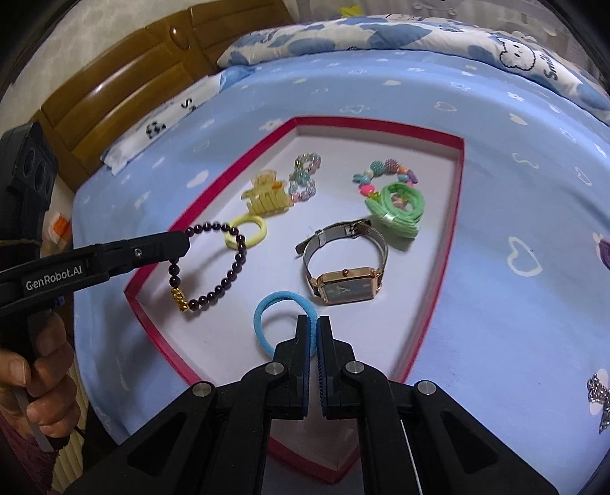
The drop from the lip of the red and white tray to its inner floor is 2 cm.
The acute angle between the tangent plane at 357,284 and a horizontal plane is 78 deg.
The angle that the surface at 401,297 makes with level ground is 2 deg.
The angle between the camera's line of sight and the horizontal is 50 deg.
